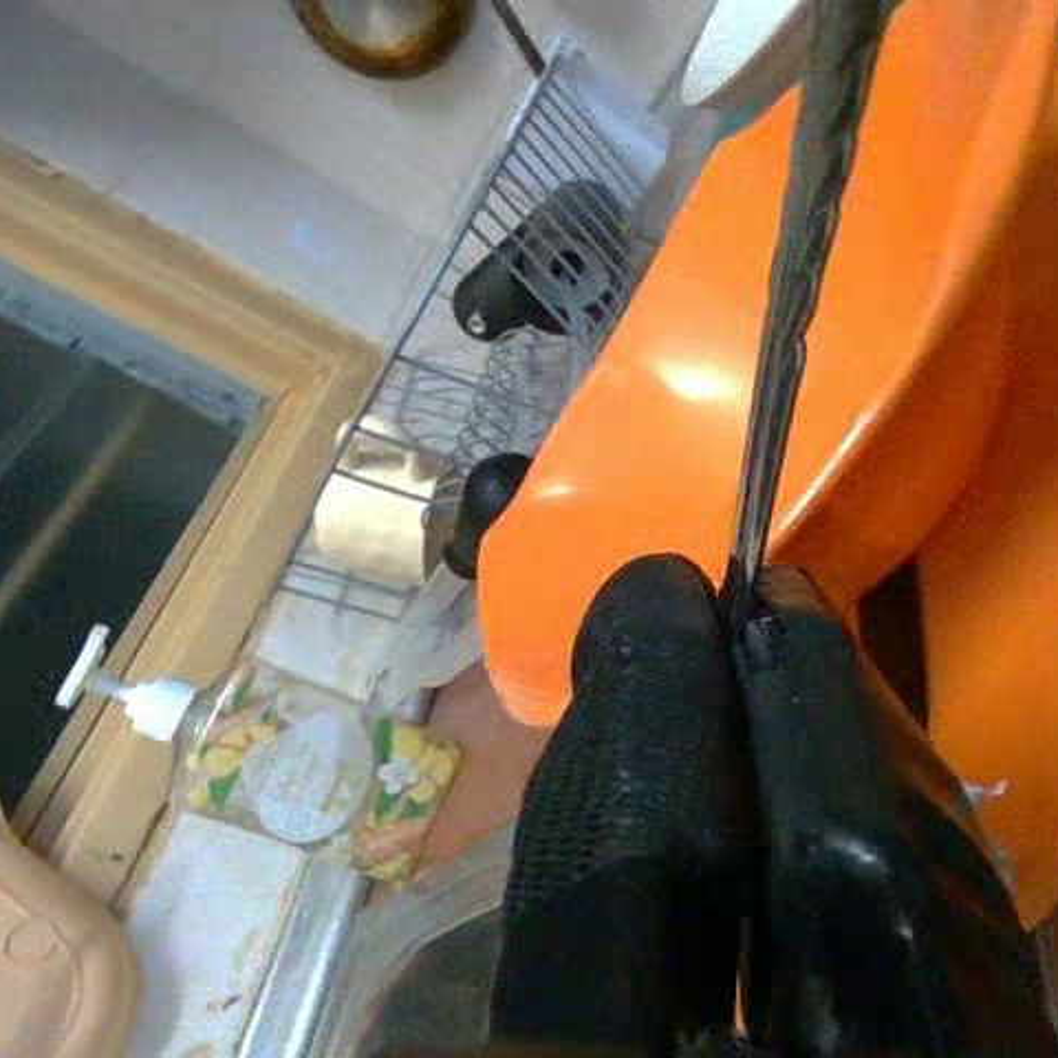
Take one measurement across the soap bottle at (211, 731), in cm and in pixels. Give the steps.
Physical span ≈ 18.0 cm
Edge pixels: (67, 681), (435, 811)
Span in pixels = sqrt((435 - 67)^2 + (811 - 681)^2) = 390 px
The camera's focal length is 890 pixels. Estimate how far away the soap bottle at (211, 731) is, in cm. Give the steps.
Distance = focal length * physical span / span in pixels = 890 * 18.0 / 390 = 41.1 cm
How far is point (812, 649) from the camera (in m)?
0.073
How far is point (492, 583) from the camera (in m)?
0.272
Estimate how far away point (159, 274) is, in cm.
69.8
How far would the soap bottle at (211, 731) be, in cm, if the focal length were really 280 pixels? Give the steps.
Distance = focal length * physical span / span in pixels = 280 * 18.0 / 390 = 12.9 cm
